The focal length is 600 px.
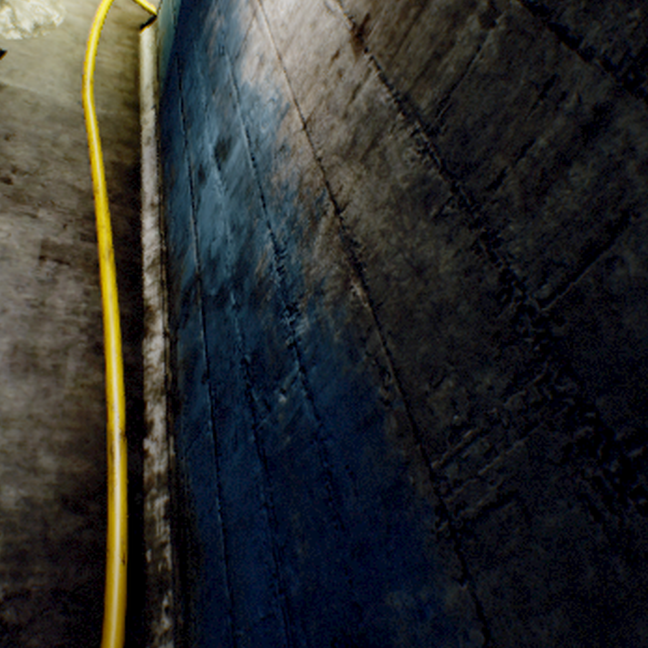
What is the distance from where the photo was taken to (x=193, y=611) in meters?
2.10

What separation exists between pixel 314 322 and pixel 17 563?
4.89 feet

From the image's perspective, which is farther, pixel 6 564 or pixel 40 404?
pixel 40 404

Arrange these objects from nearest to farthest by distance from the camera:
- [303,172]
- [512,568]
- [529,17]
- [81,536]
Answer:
[512,568]
[529,17]
[303,172]
[81,536]

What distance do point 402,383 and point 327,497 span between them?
37 cm

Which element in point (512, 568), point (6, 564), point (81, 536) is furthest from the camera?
point (81, 536)

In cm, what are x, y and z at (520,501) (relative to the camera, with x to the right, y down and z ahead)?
(28, 26, 101)

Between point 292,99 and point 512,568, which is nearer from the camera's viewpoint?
point 512,568

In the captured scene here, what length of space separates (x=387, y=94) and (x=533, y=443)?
900 millimetres

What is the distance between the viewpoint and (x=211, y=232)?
2.57 m

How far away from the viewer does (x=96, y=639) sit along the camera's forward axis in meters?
2.16

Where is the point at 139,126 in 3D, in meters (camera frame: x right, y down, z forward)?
(-1.41, -1.51, 4.24)

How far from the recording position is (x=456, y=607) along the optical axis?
1093 mm

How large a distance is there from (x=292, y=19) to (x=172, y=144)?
170cm

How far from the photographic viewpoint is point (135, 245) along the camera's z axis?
3440mm

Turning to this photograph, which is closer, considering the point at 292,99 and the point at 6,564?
the point at 292,99

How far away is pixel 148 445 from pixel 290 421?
1.21 metres

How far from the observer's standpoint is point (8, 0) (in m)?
4.26

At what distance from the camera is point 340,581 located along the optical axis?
1386 mm

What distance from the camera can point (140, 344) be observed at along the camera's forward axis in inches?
119

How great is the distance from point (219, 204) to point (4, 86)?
2484 mm

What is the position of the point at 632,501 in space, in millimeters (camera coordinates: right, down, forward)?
(376, 214, 860)

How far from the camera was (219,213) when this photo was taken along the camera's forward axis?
99.0 inches
